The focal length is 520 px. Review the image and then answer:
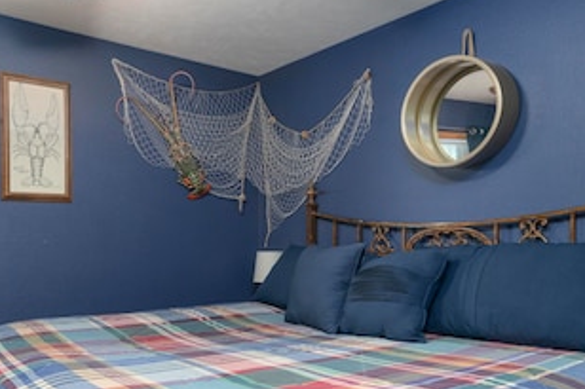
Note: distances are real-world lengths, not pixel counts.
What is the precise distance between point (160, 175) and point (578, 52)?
7.65 feet

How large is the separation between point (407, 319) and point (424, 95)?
50.0 inches

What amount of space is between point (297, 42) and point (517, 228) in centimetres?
173

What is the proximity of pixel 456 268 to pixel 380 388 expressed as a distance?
0.99 m

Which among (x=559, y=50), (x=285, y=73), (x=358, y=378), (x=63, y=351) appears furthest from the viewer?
(x=285, y=73)

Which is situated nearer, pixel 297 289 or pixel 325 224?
pixel 297 289

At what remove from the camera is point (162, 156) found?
3379mm

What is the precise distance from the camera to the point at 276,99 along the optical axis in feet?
12.4

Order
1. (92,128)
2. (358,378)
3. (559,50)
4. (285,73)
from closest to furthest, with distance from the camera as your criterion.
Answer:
1. (358,378)
2. (559,50)
3. (92,128)
4. (285,73)

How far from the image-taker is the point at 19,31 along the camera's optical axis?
286 centimetres

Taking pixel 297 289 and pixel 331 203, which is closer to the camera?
pixel 297 289

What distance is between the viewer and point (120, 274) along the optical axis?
10.3 feet

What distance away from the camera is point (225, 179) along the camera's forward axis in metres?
3.63

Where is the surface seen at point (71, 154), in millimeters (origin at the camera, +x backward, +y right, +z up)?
(-2978, -1313, 229)

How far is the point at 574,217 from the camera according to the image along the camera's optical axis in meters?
2.27

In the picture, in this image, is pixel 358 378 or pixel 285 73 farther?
pixel 285 73

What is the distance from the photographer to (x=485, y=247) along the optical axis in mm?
2172

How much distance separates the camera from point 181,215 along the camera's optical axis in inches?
136

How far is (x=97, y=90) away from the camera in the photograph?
3126mm

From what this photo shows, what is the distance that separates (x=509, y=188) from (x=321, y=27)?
1.40 m

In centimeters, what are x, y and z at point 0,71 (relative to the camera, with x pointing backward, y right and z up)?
(-277, -160, 67)

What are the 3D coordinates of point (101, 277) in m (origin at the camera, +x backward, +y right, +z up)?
(-3.05, -1.18, -0.52)

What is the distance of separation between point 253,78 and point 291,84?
39 cm
